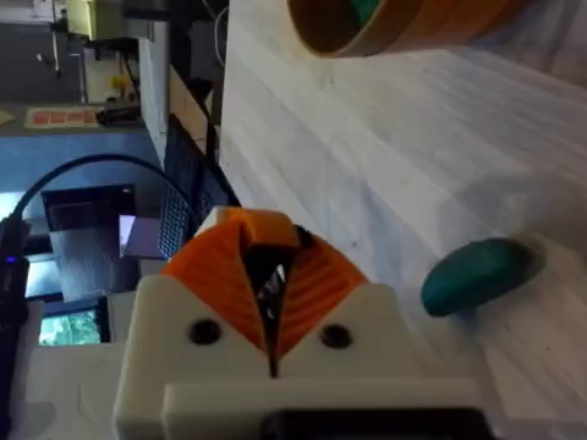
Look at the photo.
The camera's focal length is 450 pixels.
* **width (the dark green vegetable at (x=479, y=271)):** 0.034 meters
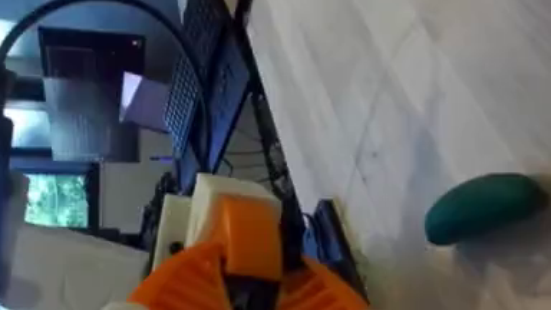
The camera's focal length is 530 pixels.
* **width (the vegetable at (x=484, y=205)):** 0.030 meters
